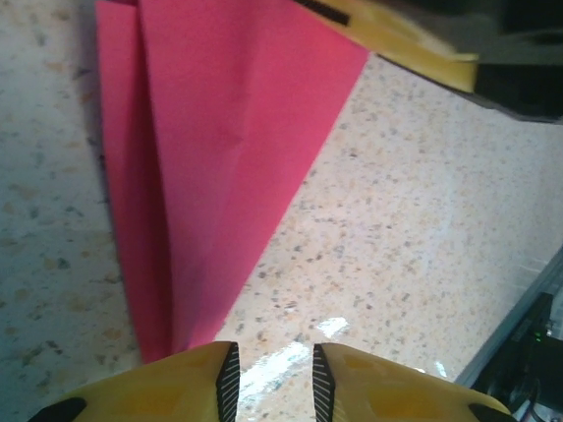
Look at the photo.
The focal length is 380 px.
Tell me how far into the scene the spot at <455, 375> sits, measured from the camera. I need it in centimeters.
It's about 26.7 centimeters away.
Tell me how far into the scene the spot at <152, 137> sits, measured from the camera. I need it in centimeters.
The camera is 8.7 centimeters from the spot at <152, 137>.
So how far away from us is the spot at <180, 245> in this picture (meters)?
That's 0.096 meters.
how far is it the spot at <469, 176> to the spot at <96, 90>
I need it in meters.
My estimate is 0.210 meters.
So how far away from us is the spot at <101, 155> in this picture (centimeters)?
I'd say 8.0 centimeters.
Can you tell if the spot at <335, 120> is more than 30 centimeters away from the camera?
No.
